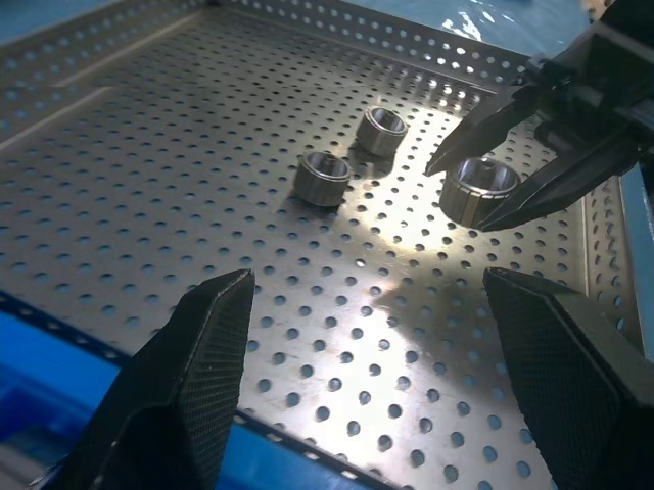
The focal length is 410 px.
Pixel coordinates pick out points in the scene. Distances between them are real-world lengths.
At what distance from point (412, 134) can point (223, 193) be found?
0.172 m

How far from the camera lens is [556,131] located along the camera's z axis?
8.01 inches

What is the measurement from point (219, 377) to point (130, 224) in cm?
19.3

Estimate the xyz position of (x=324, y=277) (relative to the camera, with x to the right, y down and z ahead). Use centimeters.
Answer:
(-0.3, 1.6, 22.9)

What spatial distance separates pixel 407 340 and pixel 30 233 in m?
0.220

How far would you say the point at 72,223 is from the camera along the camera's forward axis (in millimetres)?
233

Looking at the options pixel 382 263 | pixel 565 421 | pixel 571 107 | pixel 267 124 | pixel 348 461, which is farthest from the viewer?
pixel 267 124

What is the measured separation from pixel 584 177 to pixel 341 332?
13.6 centimetres

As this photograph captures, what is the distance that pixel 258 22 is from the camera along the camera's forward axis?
0.451 m

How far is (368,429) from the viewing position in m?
0.177

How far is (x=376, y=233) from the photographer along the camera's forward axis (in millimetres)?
260

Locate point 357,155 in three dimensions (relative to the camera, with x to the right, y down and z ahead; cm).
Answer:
(2.2, -7.2, 30.9)

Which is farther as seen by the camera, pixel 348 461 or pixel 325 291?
pixel 325 291

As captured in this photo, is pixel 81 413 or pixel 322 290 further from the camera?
pixel 322 290

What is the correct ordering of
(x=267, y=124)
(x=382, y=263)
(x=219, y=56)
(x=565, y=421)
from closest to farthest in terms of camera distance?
(x=565, y=421) < (x=382, y=263) < (x=267, y=124) < (x=219, y=56)

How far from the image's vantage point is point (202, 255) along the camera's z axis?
0.749 feet

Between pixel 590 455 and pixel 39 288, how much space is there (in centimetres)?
23.7

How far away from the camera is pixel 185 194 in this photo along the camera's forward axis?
260mm

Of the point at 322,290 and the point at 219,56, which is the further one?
the point at 219,56

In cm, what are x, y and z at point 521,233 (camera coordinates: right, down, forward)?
(13.3, -1.1, 27.6)

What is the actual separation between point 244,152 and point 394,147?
0.379ft

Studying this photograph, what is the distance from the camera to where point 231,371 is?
0.275 feet

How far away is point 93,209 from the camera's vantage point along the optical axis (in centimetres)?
24.1
